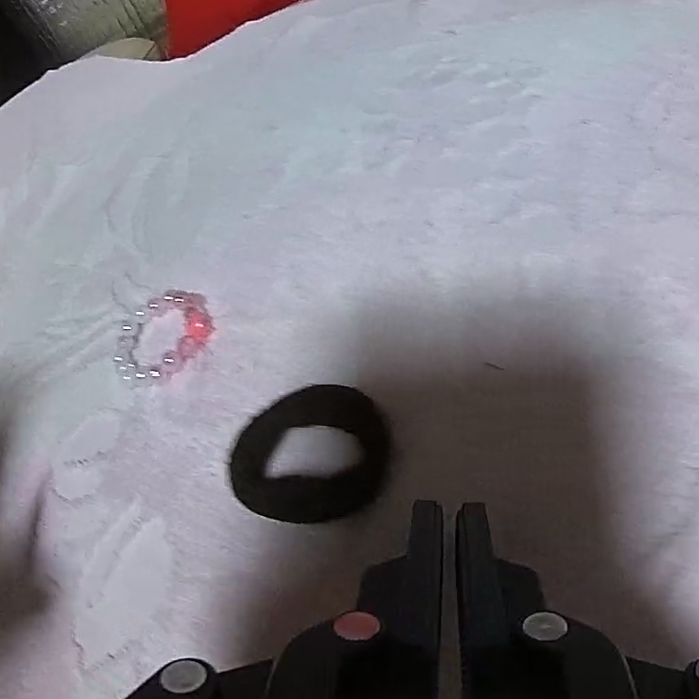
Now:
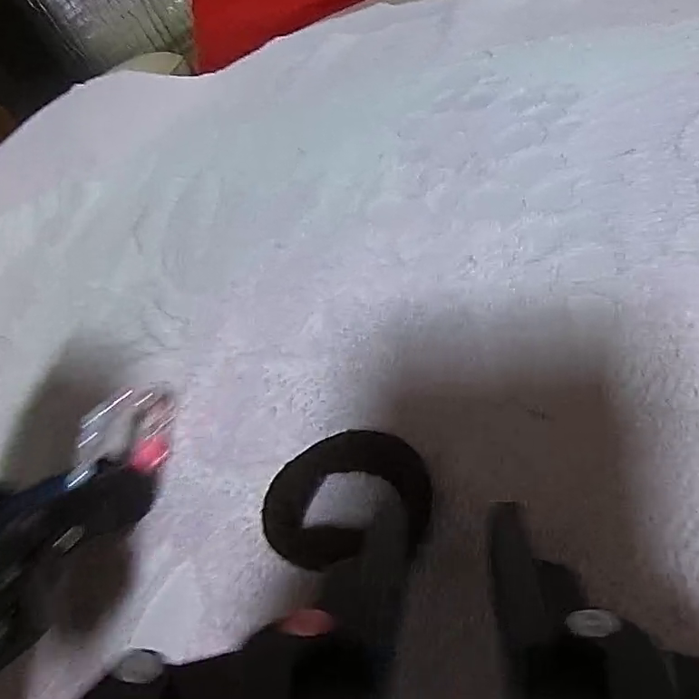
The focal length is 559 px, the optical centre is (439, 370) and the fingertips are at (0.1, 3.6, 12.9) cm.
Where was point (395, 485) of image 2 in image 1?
[358, 437]
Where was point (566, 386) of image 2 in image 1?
[521, 341]
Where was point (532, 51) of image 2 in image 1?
[497, 30]
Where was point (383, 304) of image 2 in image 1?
[345, 267]
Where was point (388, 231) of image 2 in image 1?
[351, 200]
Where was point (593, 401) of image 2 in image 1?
[546, 353]
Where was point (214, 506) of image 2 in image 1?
[181, 463]
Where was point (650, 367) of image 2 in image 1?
[602, 319]
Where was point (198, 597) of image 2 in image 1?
[167, 552]
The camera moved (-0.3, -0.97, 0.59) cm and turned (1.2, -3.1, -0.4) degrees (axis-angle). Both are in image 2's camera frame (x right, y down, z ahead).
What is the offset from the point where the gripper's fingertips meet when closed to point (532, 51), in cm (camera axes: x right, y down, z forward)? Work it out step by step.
In image 1: (497, 30)
Lens distortion: too large to triangulate
Estimated depth ≈ 24.8 cm
Right of the camera ≈ 4.7 cm
Down from the camera ≈ -16.2 cm
Offset = (right, down, depth) - fingertips = (4.7, -16.2, 24.8) - (0.1, 3.6, 12.9) = (4.6, -19.8, 11.9) cm
Would closing now pinch that exact spot? no
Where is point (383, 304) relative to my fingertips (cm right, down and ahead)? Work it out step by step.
In image 1: (345, 267)
Lens distortion: small
With the camera's turn undone = (345, 267) rotated by (-1.2, 3.1, 0.4) degrees = (377, 279)
Disparity in y = 279 - 304 = -25 px
Pixels from centre = 279 - 370 = -91 px
Depth = (focal length * move down - pixels from centre * move ahead) / disparity = (559 * (-0.97) - (-91) * 0.59) / (-25) = (-542.23 - (-53.69)) / (-25) = -488.54 / (-25) = 19.5 cm
Right of the camera = (x - centre x) * depth / focal length = (383 - 439) * 19.5 / 559 = -2.0 cm
Down from the camera = (y - centre y) * depth / focal length = (304 - 370) * 19.5 / 559 = -2.3 cm
Offset = (right, down, depth) - fingertips = (-2.0, -2.3, 19.5) - (0.1, 3.6, 12.9) = (-2.1, -5.9, 6.6) cm
Would closing now pinch that exact spot? no
